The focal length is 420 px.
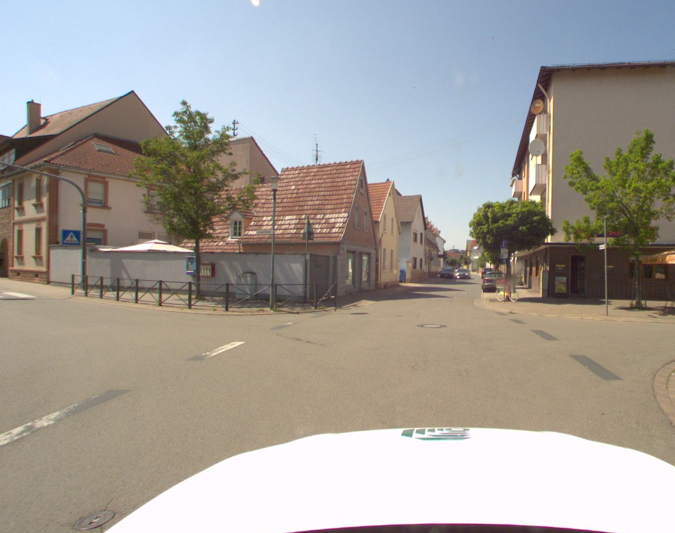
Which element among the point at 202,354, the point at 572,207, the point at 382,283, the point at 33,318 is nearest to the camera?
the point at 202,354

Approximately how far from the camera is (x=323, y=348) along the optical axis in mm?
7709

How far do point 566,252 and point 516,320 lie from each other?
10.9 meters

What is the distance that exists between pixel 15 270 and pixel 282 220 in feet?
66.7

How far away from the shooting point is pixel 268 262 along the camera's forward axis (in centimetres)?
1867

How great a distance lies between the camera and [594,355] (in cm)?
651

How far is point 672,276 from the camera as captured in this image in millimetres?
18514

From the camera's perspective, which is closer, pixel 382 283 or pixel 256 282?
pixel 256 282

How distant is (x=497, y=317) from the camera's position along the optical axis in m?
12.8

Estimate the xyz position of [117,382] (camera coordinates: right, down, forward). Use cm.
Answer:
(-280, 153, 638)

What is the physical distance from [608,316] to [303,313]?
10.8 metres

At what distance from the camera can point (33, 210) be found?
31.5m

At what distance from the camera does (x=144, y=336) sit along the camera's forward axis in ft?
33.7

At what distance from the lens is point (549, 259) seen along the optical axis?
2074cm

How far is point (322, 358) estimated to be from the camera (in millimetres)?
7082

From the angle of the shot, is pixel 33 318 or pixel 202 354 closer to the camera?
pixel 202 354

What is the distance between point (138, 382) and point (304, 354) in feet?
7.69

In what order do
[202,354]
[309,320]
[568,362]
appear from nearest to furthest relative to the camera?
[568,362], [202,354], [309,320]

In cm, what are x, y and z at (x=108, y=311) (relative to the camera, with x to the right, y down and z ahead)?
(-728, 148, 1591)

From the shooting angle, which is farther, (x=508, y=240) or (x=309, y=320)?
(x=508, y=240)

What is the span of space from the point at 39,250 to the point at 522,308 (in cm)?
3014

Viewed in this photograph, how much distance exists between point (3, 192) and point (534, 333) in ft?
135

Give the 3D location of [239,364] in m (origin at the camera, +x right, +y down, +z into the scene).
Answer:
(-1.42, 1.50, 6.97)
